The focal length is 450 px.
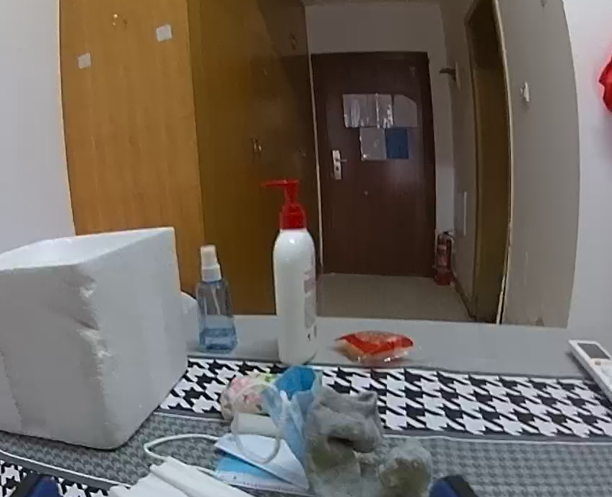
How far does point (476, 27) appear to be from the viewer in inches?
95.17

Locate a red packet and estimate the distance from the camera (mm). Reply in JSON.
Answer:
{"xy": [373, 347], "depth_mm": 466}

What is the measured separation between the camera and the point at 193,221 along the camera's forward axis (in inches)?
61.43

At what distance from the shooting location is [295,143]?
10.349 feet

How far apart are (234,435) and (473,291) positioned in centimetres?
281.3

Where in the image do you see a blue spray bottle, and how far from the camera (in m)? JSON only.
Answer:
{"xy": [216, 304], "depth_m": 0.509}

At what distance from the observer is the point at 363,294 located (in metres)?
3.43

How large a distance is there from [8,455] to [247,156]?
187.1 cm

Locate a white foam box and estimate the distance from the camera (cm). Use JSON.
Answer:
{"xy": [68, 327], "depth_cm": 28.8}

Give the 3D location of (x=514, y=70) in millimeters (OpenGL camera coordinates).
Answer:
(965, 862, -1763)

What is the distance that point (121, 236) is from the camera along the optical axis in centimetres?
44.1

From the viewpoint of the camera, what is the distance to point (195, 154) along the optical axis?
151.3cm

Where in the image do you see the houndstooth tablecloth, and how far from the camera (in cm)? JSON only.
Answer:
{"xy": [494, 405], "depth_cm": 37.5}

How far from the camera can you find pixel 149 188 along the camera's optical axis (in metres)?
1.57

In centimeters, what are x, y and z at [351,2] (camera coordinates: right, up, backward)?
(48.9, 230.4, -363.6)

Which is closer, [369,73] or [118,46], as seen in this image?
[118,46]

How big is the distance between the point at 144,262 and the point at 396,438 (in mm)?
264

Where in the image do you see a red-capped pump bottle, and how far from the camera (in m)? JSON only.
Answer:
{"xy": [294, 285], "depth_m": 0.455}

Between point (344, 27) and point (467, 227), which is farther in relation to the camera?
point (344, 27)

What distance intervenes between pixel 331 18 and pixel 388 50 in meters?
0.58

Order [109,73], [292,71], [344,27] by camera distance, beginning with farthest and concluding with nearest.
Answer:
[344,27] > [292,71] > [109,73]

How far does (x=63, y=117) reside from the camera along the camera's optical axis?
5.153 feet

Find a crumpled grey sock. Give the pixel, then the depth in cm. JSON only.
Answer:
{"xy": [363, 461], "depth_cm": 26.4}
